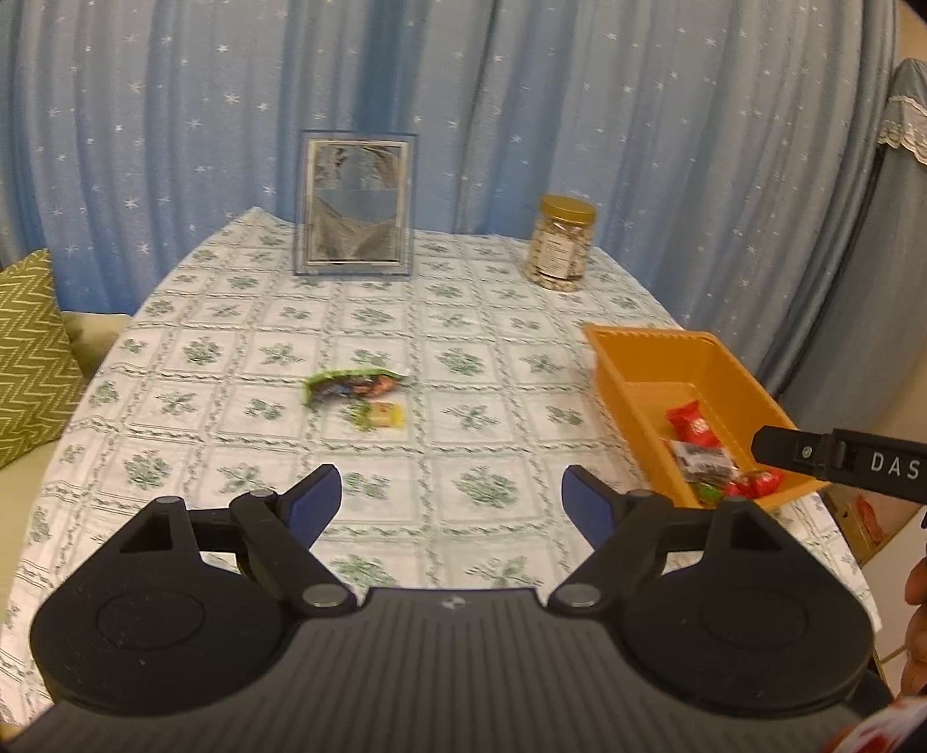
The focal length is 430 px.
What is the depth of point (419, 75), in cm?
65.7
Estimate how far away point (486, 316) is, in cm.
58.5
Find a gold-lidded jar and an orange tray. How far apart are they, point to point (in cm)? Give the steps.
Gold-lidded jar: at (561, 239), depth ≈ 64.2 cm
Orange tray: at (648, 372), depth ≈ 50.2 cm
Offset across the image ≈ 21.9 cm
Depth offset = 64.2 - 50.2 = 14.0 cm
Straight-line distance = √(offset across the image² + depth offset²) = √(21.9² + 14.0²) = 26.0 cm
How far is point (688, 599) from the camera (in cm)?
5.3
